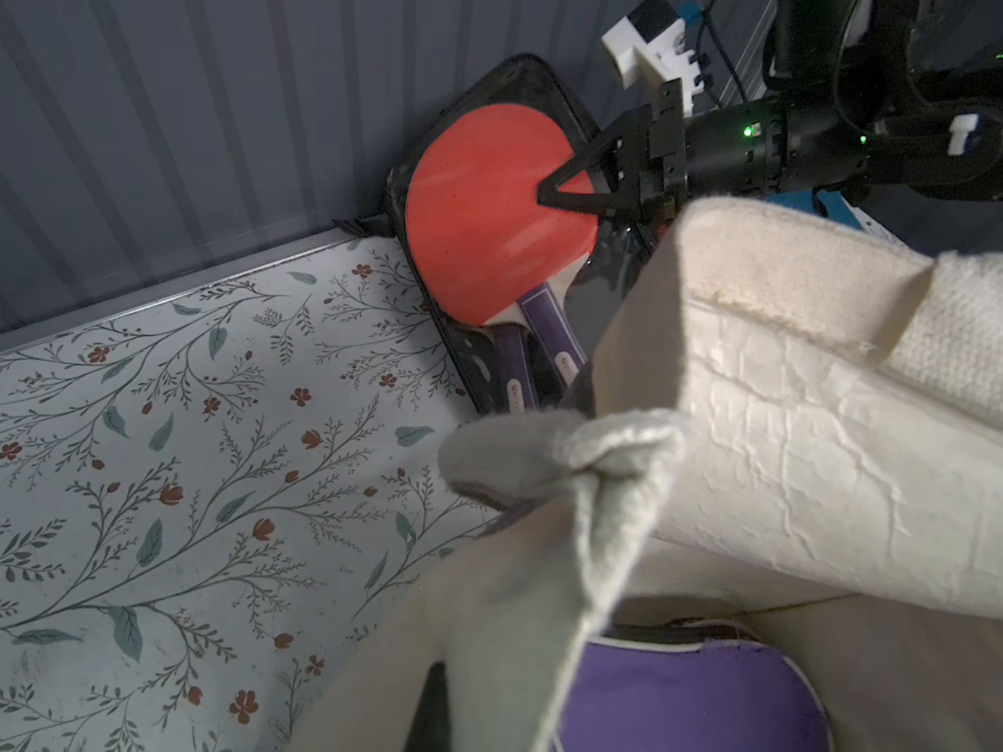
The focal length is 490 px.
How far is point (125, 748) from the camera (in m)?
0.29
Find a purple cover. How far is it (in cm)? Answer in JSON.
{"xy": [645, 751], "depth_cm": 23.5}
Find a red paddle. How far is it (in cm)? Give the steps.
Position in the image: (491, 242)
Opposite edges: (461, 117), (543, 348)
Size in the image = sqrt((543 - 461)^2 + (348 - 117)^2) = 245 px
True size ≈ 19.4 cm
Distance from the camera = focal length * true size / size in the image = 490 * 19.4 / 245 = 38.8 cm
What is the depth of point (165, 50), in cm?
34.6
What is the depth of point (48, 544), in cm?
33.7
